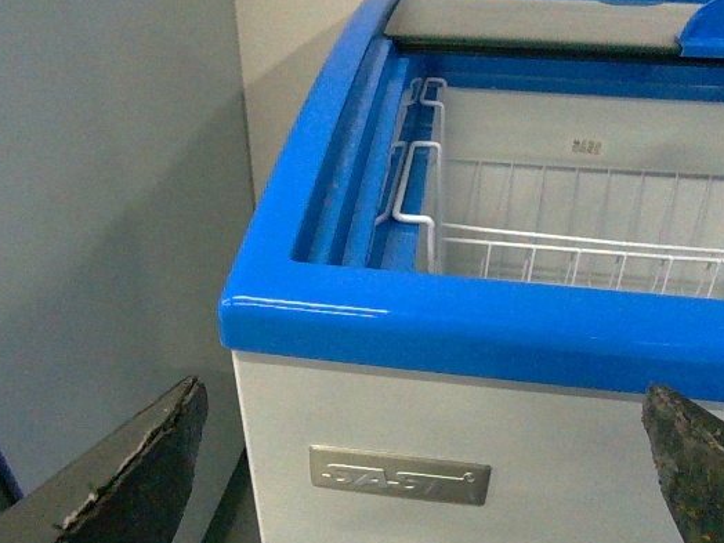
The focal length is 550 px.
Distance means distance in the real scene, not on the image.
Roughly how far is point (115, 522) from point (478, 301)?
0.13m

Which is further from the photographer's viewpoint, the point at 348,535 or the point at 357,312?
the point at 348,535

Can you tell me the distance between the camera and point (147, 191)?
1.889 ft

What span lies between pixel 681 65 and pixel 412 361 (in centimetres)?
33.0

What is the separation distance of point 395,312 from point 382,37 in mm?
282

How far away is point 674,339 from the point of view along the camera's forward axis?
16.9cm

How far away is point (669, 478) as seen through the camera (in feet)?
0.29

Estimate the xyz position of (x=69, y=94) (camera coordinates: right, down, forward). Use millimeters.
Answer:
(-239, -145, 458)

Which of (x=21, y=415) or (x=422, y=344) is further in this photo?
(x=21, y=415)

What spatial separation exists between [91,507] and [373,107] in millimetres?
290

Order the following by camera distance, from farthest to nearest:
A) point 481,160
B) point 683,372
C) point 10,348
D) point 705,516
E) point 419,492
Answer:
1. point 481,160
2. point 10,348
3. point 419,492
4. point 683,372
5. point 705,516

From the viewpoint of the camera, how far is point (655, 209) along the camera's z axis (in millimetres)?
681

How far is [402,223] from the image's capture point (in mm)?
294

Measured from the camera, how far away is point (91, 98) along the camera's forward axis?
483mm

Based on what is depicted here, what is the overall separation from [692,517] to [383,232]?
211 millimetres

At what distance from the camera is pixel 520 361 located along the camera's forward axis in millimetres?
178

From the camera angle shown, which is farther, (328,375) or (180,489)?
(328,375)

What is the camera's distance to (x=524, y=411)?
19.2cm

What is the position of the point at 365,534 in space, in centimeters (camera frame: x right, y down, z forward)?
(0.2, 11.7, 24.2)

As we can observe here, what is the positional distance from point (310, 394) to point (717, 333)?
138 mm

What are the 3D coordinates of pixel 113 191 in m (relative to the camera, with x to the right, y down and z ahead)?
(-0.232, -0.075, 0.522)

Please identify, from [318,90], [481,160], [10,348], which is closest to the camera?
[318,90]

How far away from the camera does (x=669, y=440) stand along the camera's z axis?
0.298ft
